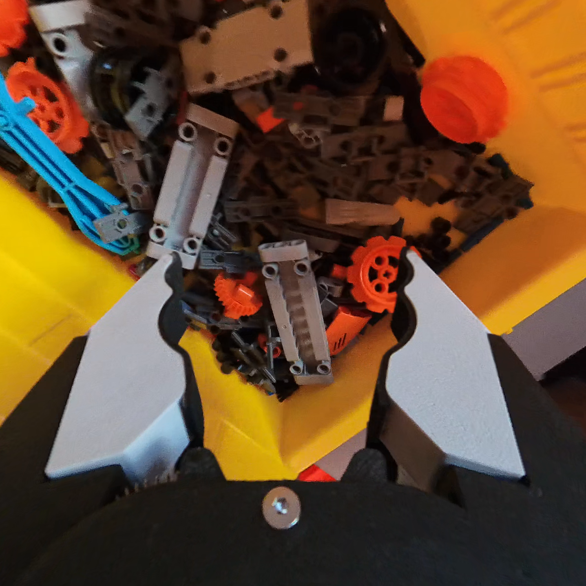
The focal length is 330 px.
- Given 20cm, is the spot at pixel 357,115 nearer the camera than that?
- Yes.
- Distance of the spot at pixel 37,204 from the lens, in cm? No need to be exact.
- Approx. 17cm.
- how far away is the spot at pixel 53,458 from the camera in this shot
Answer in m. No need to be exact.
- Approx. 0.06m.
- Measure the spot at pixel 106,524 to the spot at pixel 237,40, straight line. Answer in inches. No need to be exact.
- Approx. 6in.
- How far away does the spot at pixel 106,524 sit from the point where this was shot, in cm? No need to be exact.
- Approx. 5cm.
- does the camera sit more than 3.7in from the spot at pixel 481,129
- Yes.
